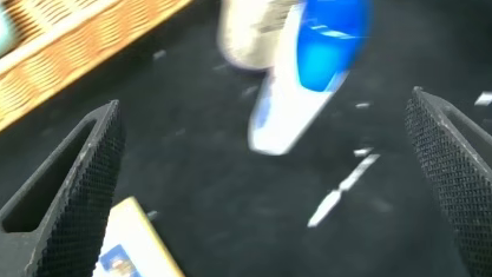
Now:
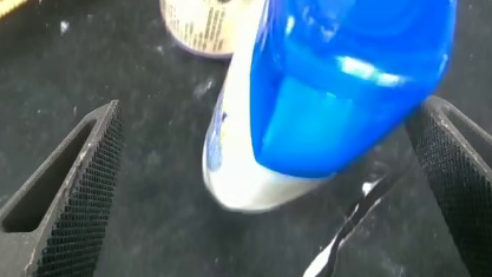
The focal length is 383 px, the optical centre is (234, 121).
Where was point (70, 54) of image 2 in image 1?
[163, 72]
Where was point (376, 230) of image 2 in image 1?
[369, 180]
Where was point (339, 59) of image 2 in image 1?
[323, 30]
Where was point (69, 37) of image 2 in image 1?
[162, 61]
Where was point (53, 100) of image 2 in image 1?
[155, 99]
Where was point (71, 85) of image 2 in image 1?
[165, 90]
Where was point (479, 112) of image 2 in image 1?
hidden
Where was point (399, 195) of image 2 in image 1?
[383, 157]
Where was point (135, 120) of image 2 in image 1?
[206, 111]
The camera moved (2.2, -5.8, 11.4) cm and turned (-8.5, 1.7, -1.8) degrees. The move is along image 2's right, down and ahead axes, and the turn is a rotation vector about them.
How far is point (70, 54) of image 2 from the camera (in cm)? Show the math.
In image 1: (163, 72)
Lens distortion: small
With the camera's turn undone = (163, 72) rotated by (8.5, -1.7, 1.8) degrees = (151, 10)
Shift in x = 151 - 70 = 81 px
Pixels from centre = 151 - 234 = -83 px
Depth = (focal length * move right - pixels from centre * move ahead) / shift = (383 * 2.2 - (-83) * 11.4) / 81 = (842.6 - (-946.2)) / 81 = 1788.8 / 81 = 22.1 cm
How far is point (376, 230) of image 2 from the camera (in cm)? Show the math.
In image 1: (369, 180)
Lens distortion: small
With the camera's turn undone = (369, 180) rotated by (8.5, -1.7, 1.8) degrees = (354, 126)
Shift in y = 126 - 230 = -104 px
Pixels from centre = 126 - 121 = 5 px
Depth = (focal length * move down - pixels from centre * move ahead) / shift = (383 * (-5.8) - 5 * 11.4) / (-104) = (-2221.4 - 57) / (-104) = -2278.4 / (-104) = 21.9 cm
